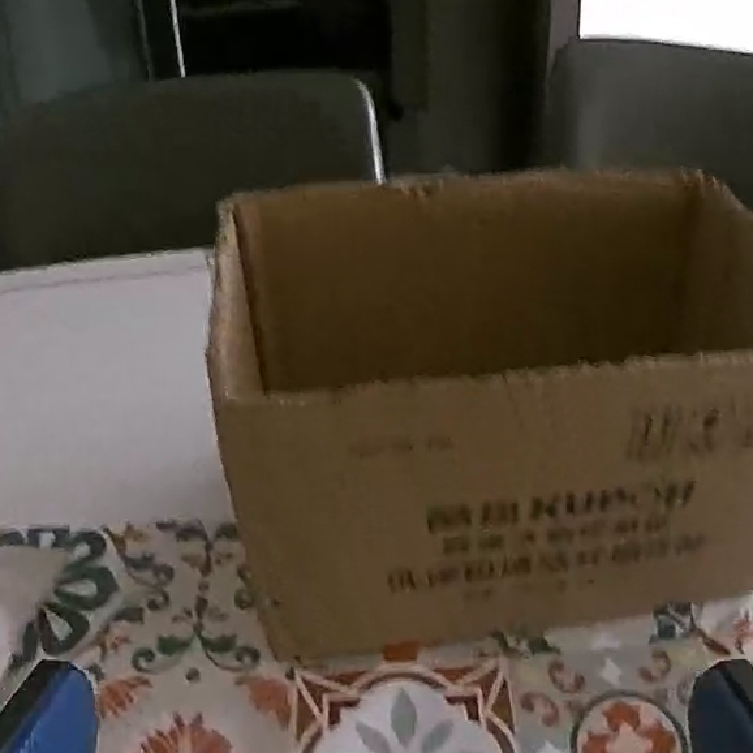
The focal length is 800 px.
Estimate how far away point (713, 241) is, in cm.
36.4
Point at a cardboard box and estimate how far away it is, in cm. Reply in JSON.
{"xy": [542, 396], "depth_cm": 25.5}
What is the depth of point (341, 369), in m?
0.417
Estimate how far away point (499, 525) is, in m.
0.297
